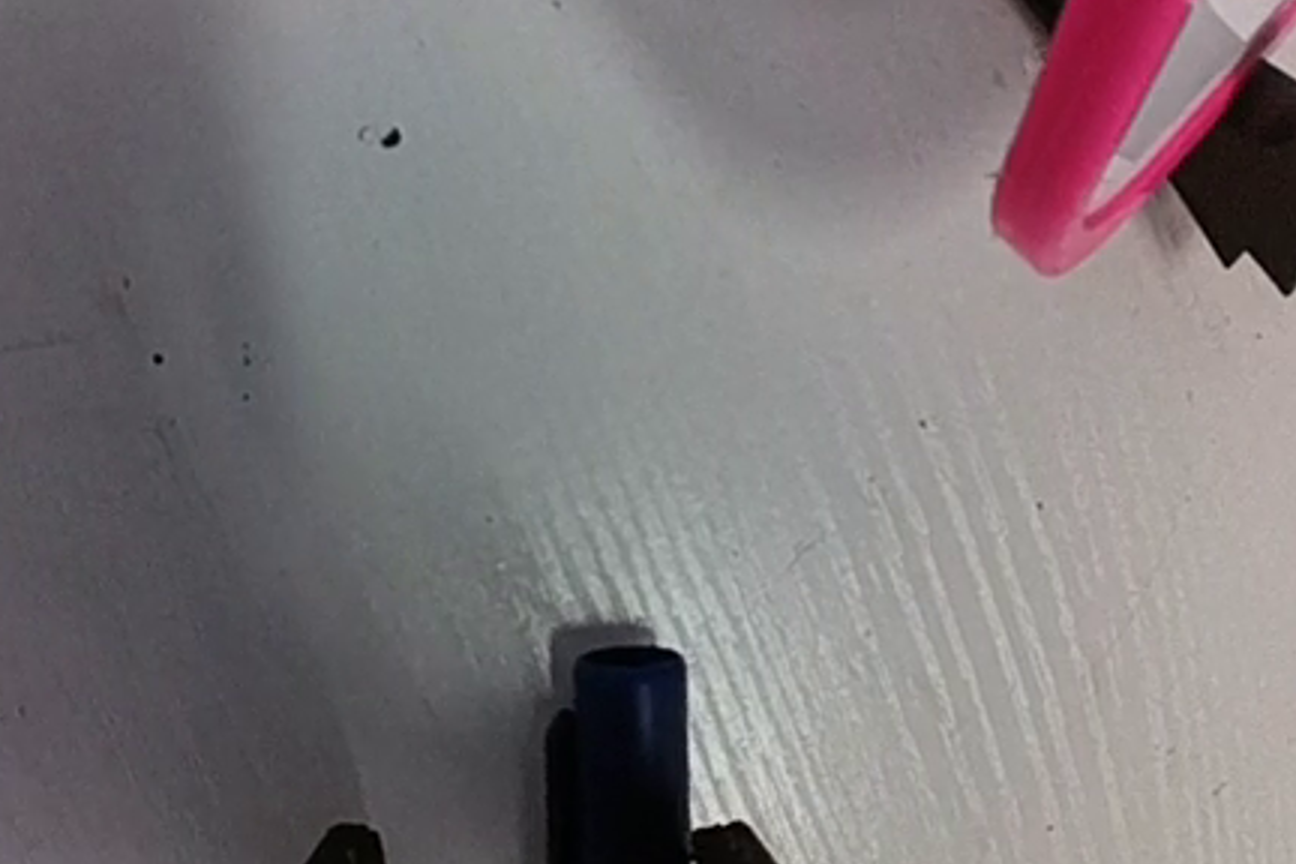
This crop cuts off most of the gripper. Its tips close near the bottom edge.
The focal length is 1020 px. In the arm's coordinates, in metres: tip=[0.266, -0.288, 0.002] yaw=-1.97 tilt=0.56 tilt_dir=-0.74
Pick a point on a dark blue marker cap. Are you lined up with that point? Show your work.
Dark blue marker cap: pixel (616, 745)
Spot straight below the gripper: (555, 858)
Gap right in the picture ≈ 0.005 m
Gap up in the picture ≈ 0.013 m
Picture right, in the arm's axes = (cos(yaw), sin(yaw)) = (cos(-1.97), sin(-1.97)) = (-0.389, -0.921)
Picture up, in the arm's axes = (-sin(yaw), cos(yaw)) = (0.921, -0.389)
Move = gap right · picture right + gap up · picture up = 0.005 · (-0.389, -0.921) + 0.013 · (0.921, -0.389) = (0.010, -0.010) m
Target = tip + move = (0.266, -0.288) + (0.010, -0.010) = (0.276, -0.298) m
Distance to move = √(0.010² + (-0.010)²) = 0.014 m
Lined up (within 0.02 m)? 0.014 < 0.02, so yes
